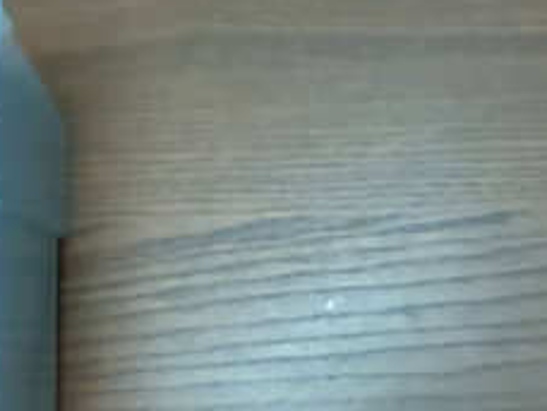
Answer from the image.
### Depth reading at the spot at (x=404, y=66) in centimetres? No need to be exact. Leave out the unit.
39

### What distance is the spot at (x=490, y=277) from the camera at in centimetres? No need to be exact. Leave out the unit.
36

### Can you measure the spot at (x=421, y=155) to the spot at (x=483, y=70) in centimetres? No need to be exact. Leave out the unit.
5

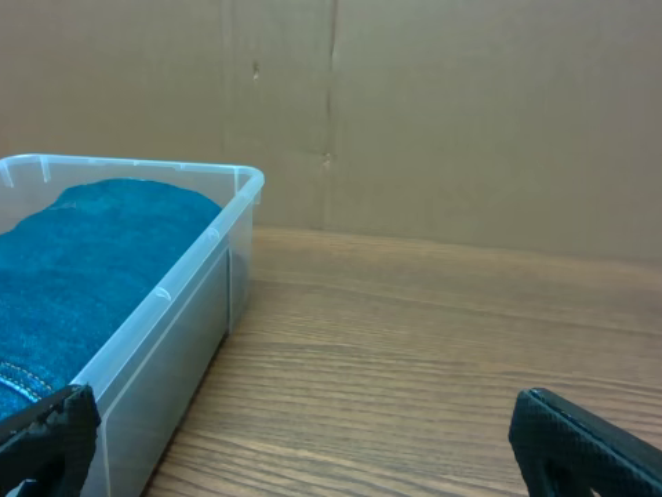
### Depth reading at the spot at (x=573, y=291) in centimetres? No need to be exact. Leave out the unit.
52

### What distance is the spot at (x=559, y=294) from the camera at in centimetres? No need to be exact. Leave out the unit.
51

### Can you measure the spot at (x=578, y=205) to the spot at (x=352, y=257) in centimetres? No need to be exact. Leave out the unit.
30

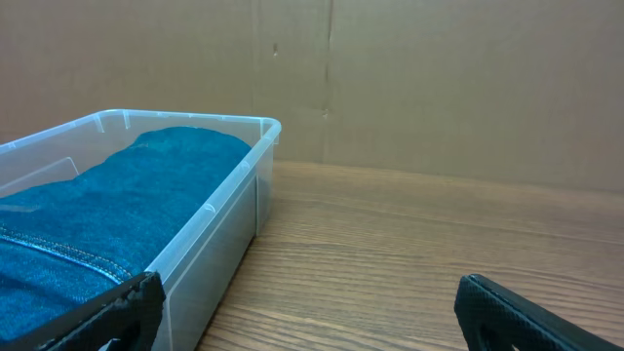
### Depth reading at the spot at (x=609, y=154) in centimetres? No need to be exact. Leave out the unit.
55

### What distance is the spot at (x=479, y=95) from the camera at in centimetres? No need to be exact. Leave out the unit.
55

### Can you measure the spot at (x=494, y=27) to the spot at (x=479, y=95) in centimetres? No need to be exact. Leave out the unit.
11

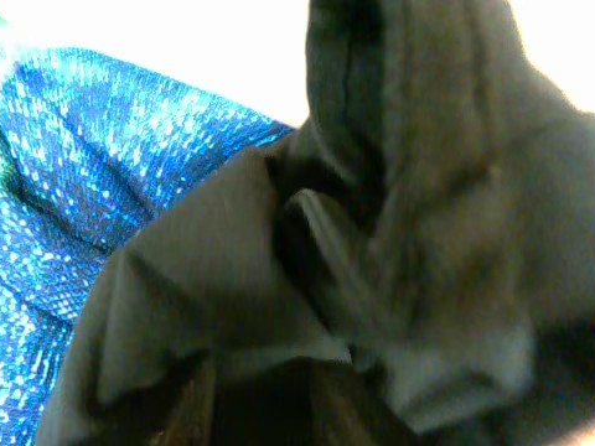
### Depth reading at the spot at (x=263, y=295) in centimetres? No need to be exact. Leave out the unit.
10

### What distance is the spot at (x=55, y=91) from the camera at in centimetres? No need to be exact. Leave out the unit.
13

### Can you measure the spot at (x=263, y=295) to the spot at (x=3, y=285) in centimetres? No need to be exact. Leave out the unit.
9

